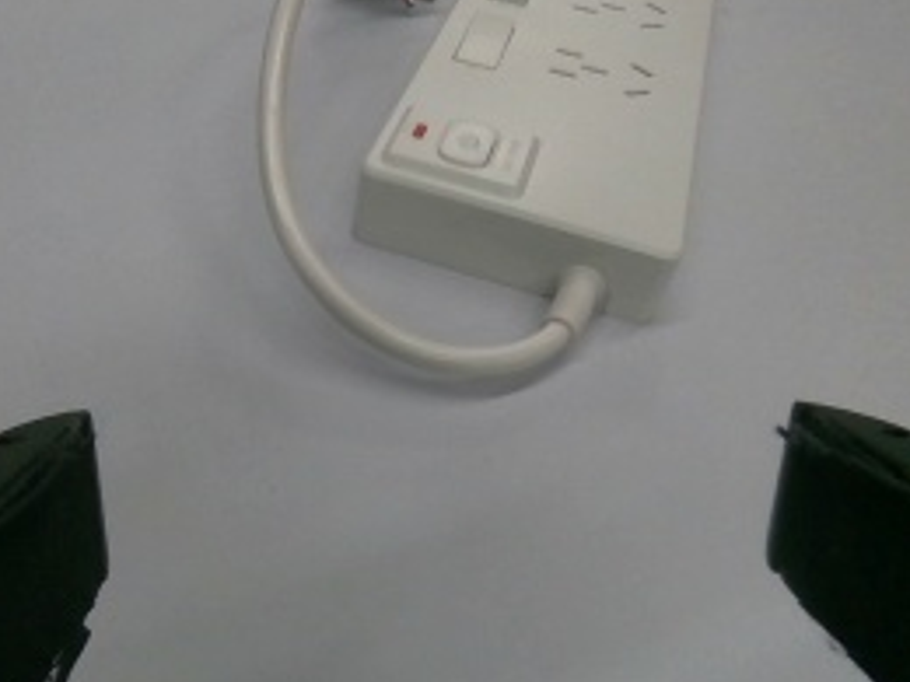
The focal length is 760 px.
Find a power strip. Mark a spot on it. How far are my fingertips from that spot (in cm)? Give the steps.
Where the fingertips would meet: at (422, 446), depth ≈ 11.4 cm
Power strip: at (530, 159), depth ≈ 20.4 cm
Forward = object depth - fingertip depth = 20.4 - 11.4 = 9.0 cm
Right of the fingertips ≈ 3.7 cm
Down from the fingertips ≈ -7.1 cm
Distance = √(forward² + right² + down²) = √(9.0² + 3.7² + (-7.1)²) = 12.0 cm
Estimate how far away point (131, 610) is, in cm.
15.1
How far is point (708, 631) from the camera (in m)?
0.157
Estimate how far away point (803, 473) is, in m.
0.084
